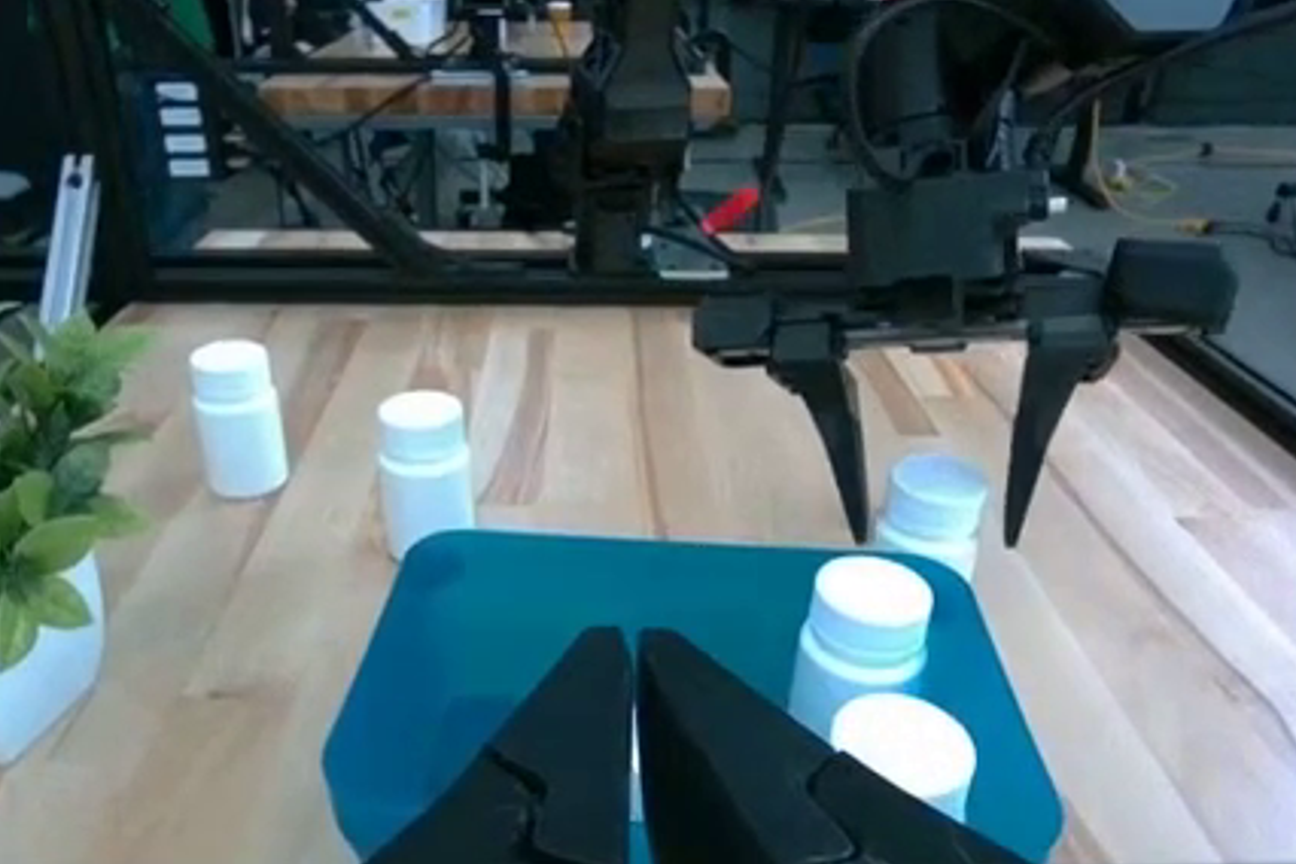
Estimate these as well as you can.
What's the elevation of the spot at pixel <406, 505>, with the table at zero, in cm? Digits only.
3.1
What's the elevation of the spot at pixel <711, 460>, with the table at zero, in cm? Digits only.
0.0
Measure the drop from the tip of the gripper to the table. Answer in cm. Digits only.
18.4
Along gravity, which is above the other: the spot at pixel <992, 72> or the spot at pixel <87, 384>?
spot at pixel <992, 72>
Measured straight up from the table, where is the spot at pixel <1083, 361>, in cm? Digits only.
11.8
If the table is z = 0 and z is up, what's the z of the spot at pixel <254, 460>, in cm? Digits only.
1.9
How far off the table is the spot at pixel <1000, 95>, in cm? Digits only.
19.7
